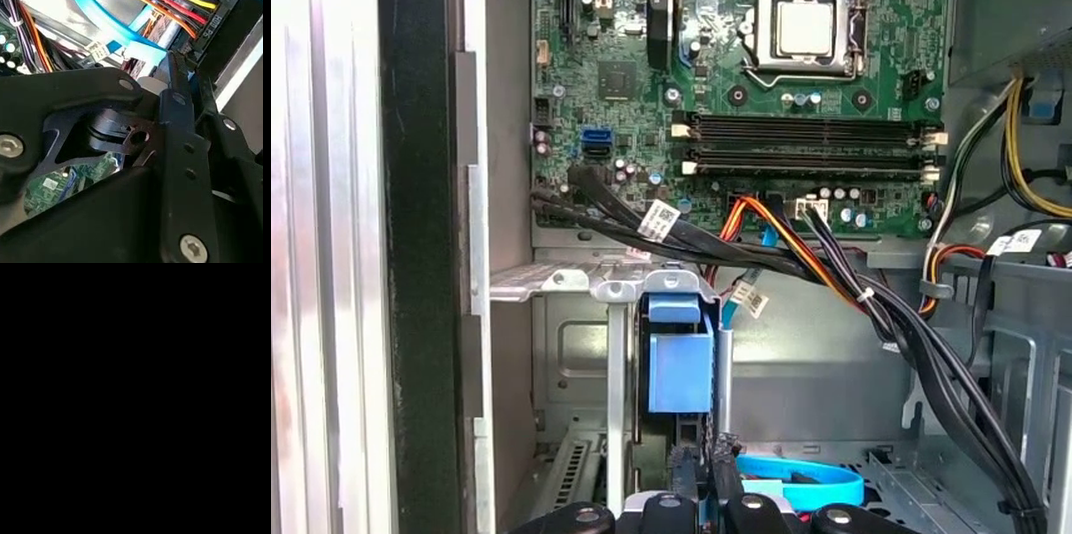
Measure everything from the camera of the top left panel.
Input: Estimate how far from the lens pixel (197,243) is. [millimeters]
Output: 67 mm
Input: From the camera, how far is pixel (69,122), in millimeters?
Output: 96 mm
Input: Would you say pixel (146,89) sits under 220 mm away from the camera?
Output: yes
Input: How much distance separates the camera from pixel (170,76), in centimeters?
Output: 13.0 cm
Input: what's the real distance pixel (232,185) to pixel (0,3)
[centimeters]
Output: 20.6 cm
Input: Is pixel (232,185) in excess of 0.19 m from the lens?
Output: no
